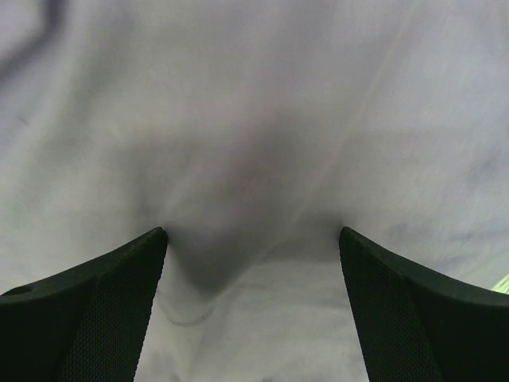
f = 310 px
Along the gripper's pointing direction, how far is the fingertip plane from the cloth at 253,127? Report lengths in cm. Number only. 2.1
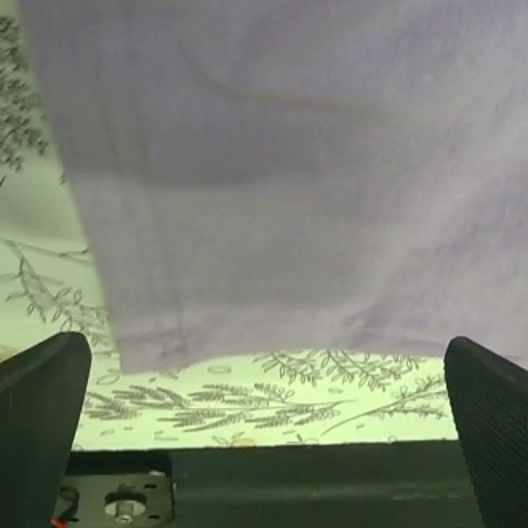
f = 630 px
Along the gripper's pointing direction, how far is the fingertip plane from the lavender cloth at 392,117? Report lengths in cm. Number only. 3.8
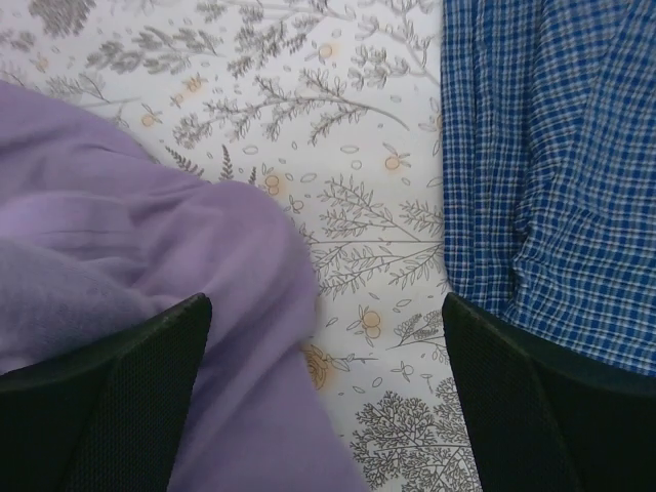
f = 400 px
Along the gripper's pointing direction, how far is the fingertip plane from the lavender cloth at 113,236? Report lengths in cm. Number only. 9.2
